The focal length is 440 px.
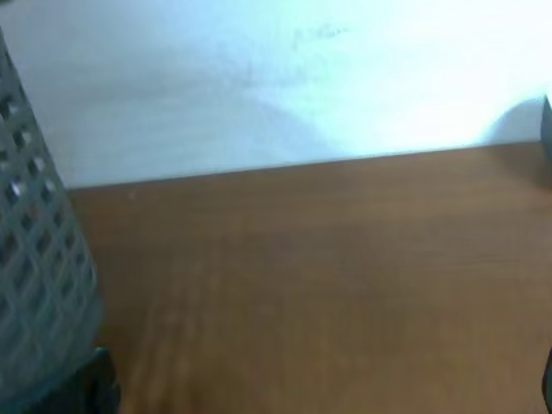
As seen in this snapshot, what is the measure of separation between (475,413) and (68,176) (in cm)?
65.9

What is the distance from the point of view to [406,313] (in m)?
0.364

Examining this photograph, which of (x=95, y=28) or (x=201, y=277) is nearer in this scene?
(x=201, y=277)

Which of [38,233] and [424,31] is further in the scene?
[424,31]

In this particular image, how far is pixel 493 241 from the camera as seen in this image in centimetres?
41.3

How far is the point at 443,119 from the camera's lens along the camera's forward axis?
560mm

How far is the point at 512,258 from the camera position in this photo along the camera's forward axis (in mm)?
387

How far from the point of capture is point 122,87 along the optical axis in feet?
2.022

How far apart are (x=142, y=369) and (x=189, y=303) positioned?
75 millimetres

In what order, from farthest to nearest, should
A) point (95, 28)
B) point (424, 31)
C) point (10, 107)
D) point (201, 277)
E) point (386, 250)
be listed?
point (95, 28) → point (424, 31) → point (201, 277) → point (386, 250) → point (10, 107)

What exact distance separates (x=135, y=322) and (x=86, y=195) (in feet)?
1.028

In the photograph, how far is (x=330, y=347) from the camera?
354 mm

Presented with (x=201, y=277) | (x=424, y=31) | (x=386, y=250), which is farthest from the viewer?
(x=424, y=31)

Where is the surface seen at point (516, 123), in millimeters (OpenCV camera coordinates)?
(321, -112, 543)

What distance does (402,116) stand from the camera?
0.567 meters

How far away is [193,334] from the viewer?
0.401 m

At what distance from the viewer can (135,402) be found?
0.355m

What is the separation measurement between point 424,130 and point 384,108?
6.4 centimetres

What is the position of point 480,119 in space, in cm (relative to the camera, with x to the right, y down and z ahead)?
(27.3, -11.7, 55.0)

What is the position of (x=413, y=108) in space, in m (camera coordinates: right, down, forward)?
(0.183, -0.130, 0.559)

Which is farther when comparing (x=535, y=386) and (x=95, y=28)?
(x=95, y=28)

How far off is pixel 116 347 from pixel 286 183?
0.289 meters

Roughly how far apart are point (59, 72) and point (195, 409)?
491 mm
